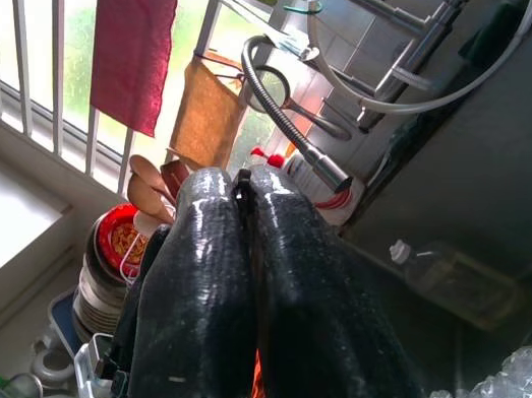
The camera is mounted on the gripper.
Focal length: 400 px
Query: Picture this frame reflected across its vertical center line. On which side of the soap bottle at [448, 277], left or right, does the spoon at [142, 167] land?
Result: right
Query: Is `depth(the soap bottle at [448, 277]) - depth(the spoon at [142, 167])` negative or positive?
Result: negative
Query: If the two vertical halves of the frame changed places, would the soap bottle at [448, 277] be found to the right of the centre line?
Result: no
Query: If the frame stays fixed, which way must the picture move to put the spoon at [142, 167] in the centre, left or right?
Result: right
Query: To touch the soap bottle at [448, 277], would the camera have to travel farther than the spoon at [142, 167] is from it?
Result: no
